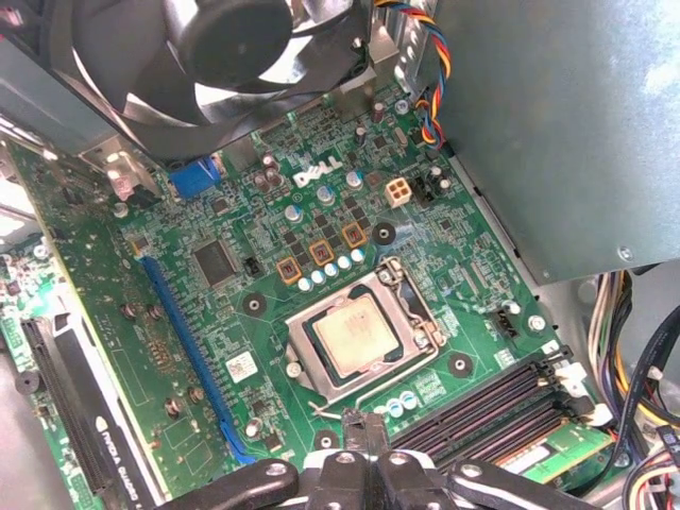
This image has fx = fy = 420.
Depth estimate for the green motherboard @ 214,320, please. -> 0.213 m
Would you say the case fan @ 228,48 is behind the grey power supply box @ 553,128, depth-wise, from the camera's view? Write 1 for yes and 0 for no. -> 0
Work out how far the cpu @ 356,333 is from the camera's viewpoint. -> 0.204 m
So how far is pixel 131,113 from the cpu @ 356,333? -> 0.132 m
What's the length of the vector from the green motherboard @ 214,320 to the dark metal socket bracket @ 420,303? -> 0.104 m
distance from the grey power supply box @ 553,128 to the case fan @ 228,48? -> 0.113 m
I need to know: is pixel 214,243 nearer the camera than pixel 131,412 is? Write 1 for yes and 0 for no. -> 0
